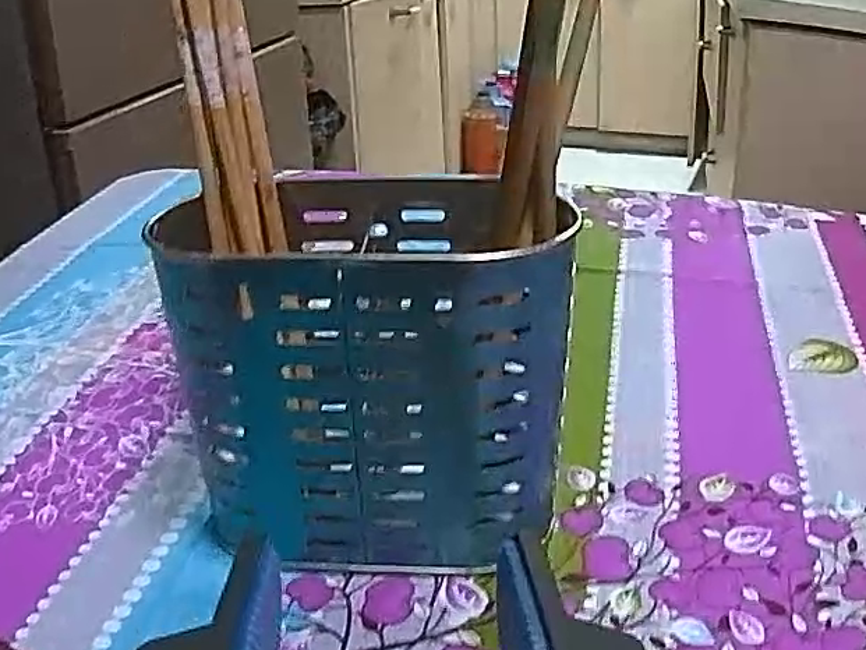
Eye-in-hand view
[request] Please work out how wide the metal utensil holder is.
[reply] 141 mm.
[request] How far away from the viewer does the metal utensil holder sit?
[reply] 294 mm.
